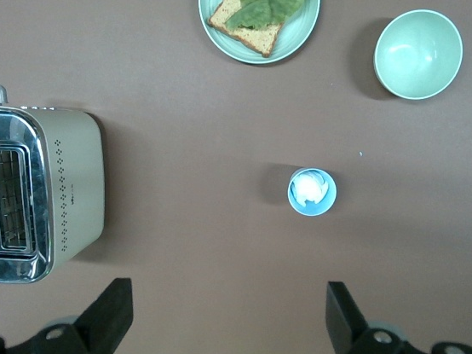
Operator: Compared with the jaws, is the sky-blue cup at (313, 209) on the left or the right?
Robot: Right, no doubt.
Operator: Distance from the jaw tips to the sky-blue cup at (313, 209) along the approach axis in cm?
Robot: Close to 41.4 cm.
